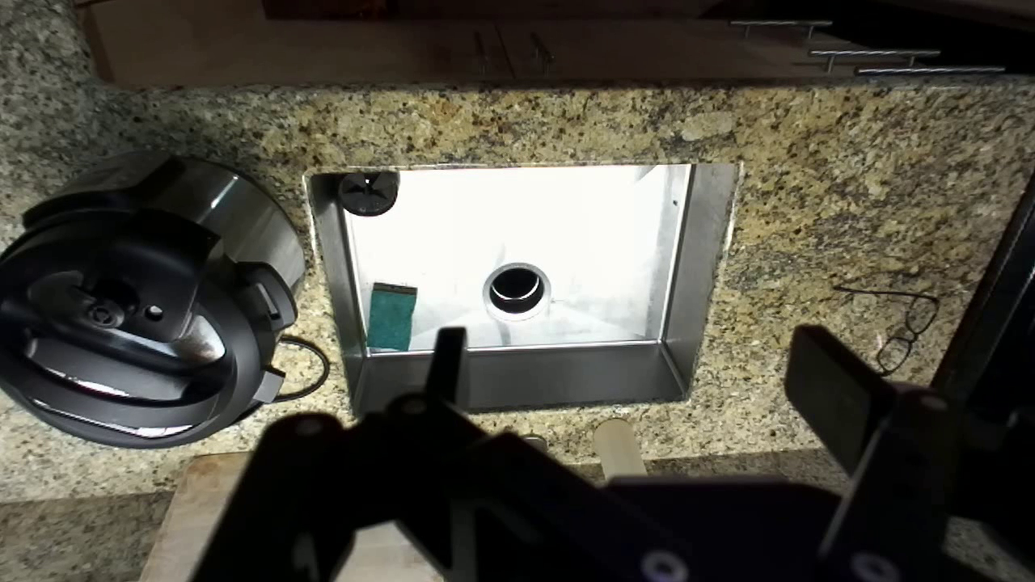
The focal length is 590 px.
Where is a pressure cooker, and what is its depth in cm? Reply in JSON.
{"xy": [152, 267], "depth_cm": 44.2}
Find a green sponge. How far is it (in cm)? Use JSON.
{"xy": [393, 297], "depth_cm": 90.5}
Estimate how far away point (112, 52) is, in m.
0.596
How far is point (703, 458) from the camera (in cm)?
98.4
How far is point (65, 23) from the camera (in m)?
0.522
